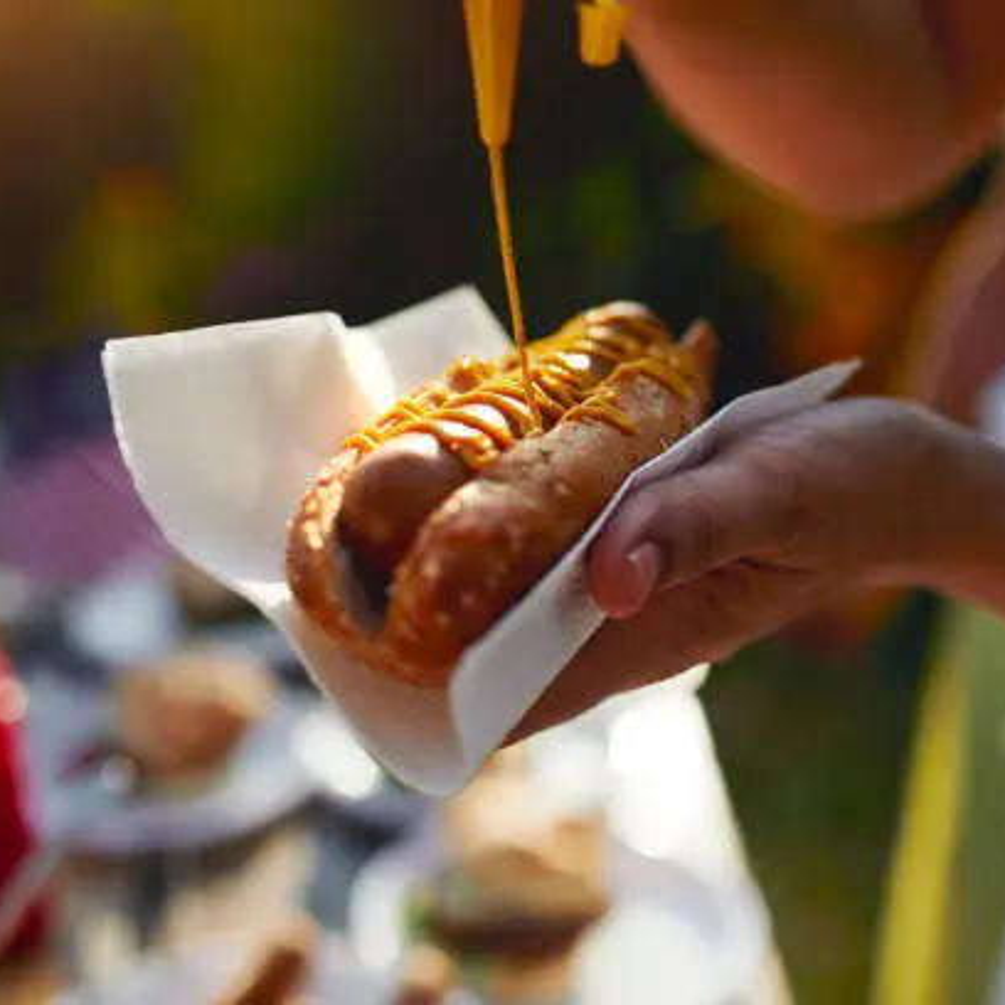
Question: Is the plate on table located at (203, 806) further back in the scene than the point at (998, 333)? (Y/N)
Answer: N

Question: What's the camera's distance to the blurred food on table located at (190, 715)? Roughly is fine.
Answer: ~1.5 metres

Question: How far is the point at (998, 333) to the blurred food on table located at (190, 715)? Roughly is fine.
Answer: ~0.7 metres

Question: Distance from the point at (252, 851) to the point at (905, 149)? Roughly is fine.
Answer: ~0.6 metres

Question: Camera-to-point at (252, 851) range? Roughly is fine.
Answer: ~1.4 metres

Question: Along the viewing direction, how far away is the point at (905, 149)? Roughly is fine.
Answer: ~1.3 metres

Question: From the viewpoint of this shot, is the point at (227, 737) under 3.6 metres away? (Y/N)
Answer: Y

